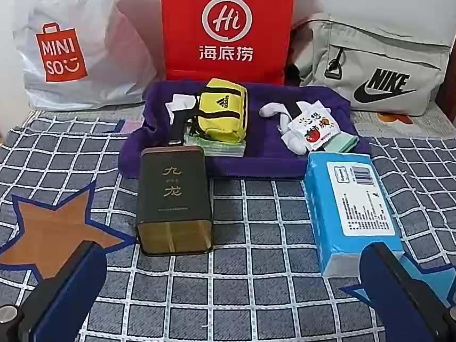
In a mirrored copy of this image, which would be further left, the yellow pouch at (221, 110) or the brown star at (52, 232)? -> the yellow pouch
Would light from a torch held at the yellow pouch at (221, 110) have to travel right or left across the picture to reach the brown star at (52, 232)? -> left
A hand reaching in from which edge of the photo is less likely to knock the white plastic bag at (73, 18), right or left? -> right
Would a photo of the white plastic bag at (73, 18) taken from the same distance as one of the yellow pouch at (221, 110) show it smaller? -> no
